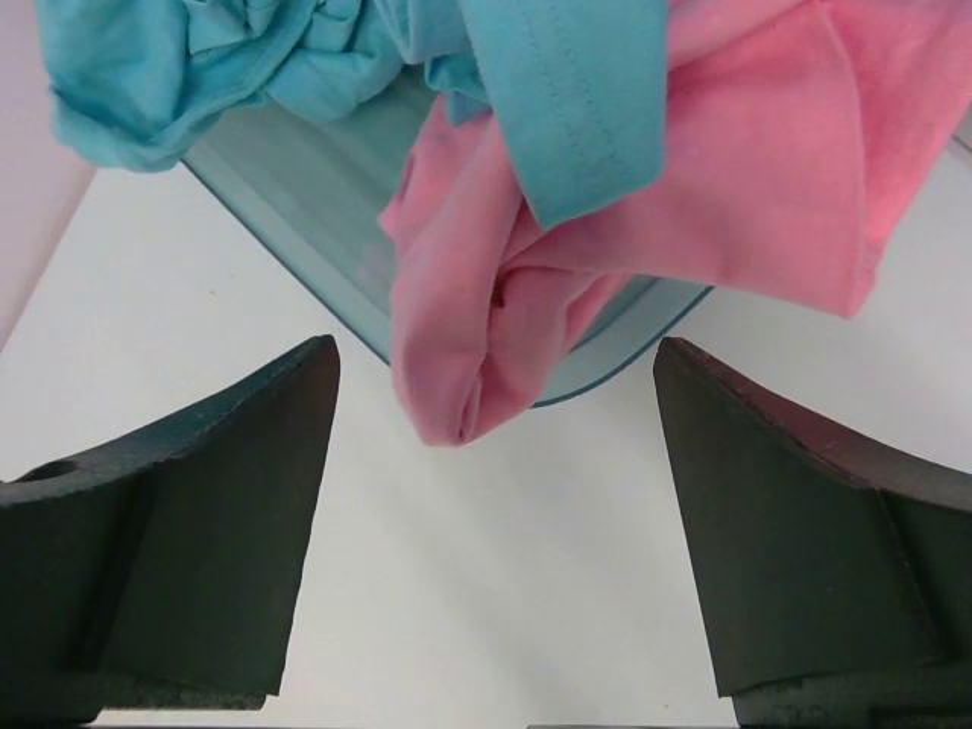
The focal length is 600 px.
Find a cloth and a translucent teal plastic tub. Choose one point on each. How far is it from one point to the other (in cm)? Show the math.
Cloth: pixel (146, 72), depth ≈ 22.8 cm
Translucent teal plastic tub: pixel (309, 186), depth ≈ 26.8 cm
Offset in the image plane ≈ 6.1 cm
Depth offset = 26.8 - 22.8 = 4.0 cm
Total distance = sqrt(offset in the image plane^2 + depth offset^2) = sqrt(6.1^2 + 4.0^2) = 7.3 cm
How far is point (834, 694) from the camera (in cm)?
8.0
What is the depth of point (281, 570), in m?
0.12
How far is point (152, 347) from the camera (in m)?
0.41
